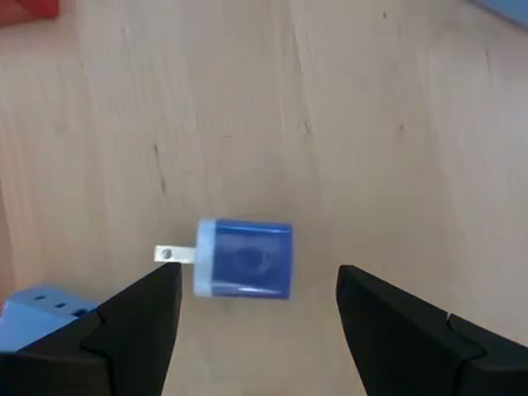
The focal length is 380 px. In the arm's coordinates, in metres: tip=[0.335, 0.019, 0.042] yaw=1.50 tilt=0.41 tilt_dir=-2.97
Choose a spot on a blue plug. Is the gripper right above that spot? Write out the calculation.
Blue plug: at (243, 259)
Spot straight below the gripper: (259, 272)
Offset right in the image ~ -0.005 m
Offset up in the image ~ 0.005 m
Image right, in the arm's axes = (cos(yaw), sin(yaw)) = (cos(1.50), sin(1.50)) = (0.071, 0.997)
Image up, in the arm's axes = (-sin(yaw), cos(yaw)) = (-0.997, 0.071)
Move = offset right * image right + offset up * image up = -0.005 * (0.071, 0.997) + 0.005 * (-0.997, 0.071) = (-0.005, -0.005) m
Target = tip + move = (0.335, 0.019) + (-0.005, -0.005) = (0.330, 0.014) m
Length of the move = sqrt((-0.005)**2 + (-0.005)**2) = 0.007 m
Lined up (within 0.02 m)? 0.007 < 0.02, so yes
